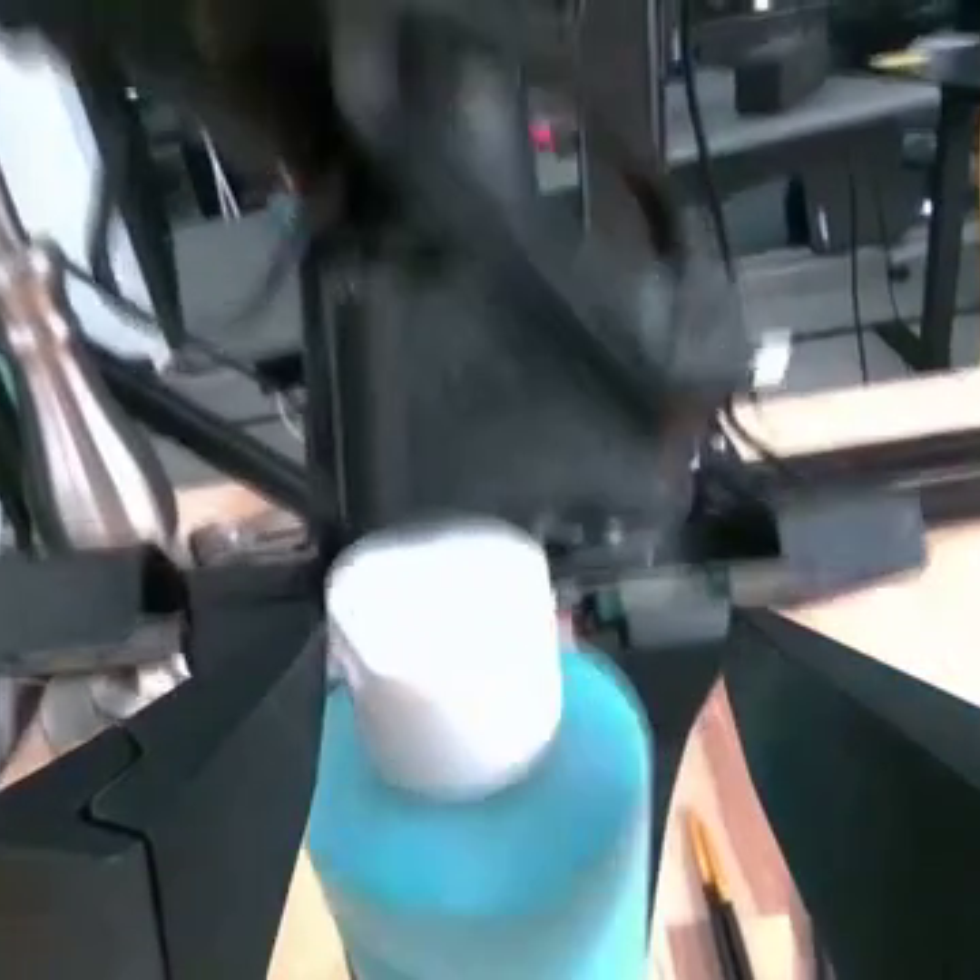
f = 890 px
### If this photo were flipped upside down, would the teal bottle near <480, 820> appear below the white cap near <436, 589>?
no

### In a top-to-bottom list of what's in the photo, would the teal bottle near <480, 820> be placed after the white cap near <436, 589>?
yes

